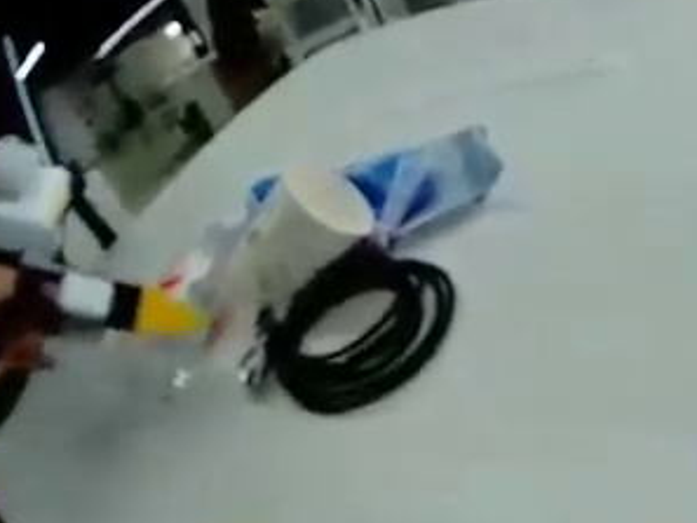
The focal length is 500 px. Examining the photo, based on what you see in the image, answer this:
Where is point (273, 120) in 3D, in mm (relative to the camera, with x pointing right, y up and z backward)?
(-132, 239, -807)

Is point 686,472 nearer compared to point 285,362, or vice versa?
point 686,472

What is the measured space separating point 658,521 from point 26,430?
580 millimetres

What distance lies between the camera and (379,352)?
0.25 meters

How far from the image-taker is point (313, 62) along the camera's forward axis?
1114 mm

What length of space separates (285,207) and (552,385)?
0.17 metres

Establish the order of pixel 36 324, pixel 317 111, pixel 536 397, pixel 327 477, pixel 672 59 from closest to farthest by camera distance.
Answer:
pixel 536 397 < pixel 327 477 < pixel 36 324 < pixel 672 59 < pixel 317 111

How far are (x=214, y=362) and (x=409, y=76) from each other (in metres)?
0.49

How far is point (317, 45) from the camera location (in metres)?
2.87

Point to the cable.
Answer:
(357, 329)

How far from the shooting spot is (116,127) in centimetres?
535.4

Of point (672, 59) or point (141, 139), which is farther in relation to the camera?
point (141, 139)

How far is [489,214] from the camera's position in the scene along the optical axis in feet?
1.04

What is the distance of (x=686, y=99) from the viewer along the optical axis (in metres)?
0.32

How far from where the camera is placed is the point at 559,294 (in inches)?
9.23

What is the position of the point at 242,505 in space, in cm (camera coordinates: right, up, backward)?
(-6.0, -12.4, -23.0)

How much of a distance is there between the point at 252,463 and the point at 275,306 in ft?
0.34

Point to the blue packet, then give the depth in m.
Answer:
[421,181], 0.364 m

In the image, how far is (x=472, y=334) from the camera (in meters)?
0.24
